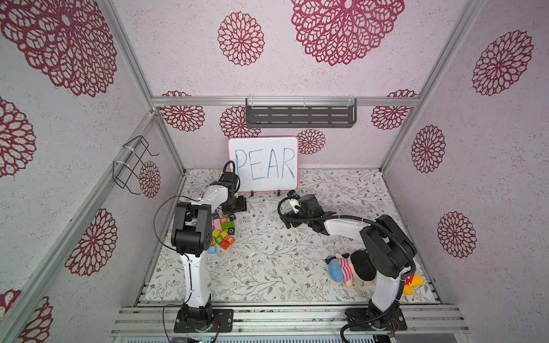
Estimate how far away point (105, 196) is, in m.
0.67
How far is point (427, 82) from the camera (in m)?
0.88
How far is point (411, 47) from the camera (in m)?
0.81
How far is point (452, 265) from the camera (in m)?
0.81
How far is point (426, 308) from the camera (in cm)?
79.2
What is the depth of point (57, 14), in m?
0.55
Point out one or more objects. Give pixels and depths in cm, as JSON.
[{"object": "long green block", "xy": [225, 226], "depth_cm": 99.5}, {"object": "pink framed whiteboard", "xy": [261, 164], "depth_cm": 107.0}, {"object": "striped plush doll", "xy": [354, 268], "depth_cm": 80.6}, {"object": "yellow plush toy red dress", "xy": [412, 281], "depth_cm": 79.4}]
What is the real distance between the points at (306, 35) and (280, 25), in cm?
9.9
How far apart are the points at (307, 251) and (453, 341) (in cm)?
56.7
